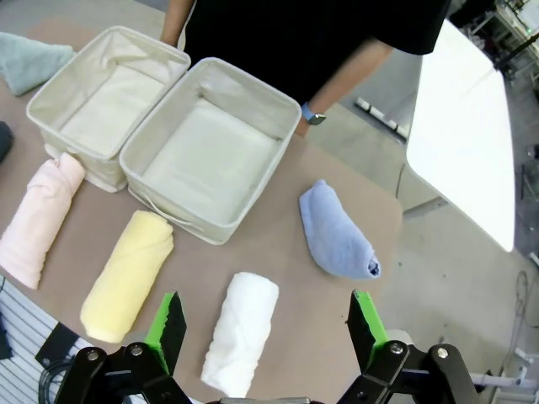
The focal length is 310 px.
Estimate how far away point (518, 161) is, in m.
2.739
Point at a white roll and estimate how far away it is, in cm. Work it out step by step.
Pixel: (242, 331)
Opposite edges: (215, 326), (265, 343)
Size in the image = √((265 - 215)² + (343 - 326)²) = 53 px
Real size ≈ 8.7 cm
Distance = focal length · real size / size in the image = 310 · 8.7 / 53 = 50.9 cm
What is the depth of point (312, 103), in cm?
68.2
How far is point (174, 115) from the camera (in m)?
0.555
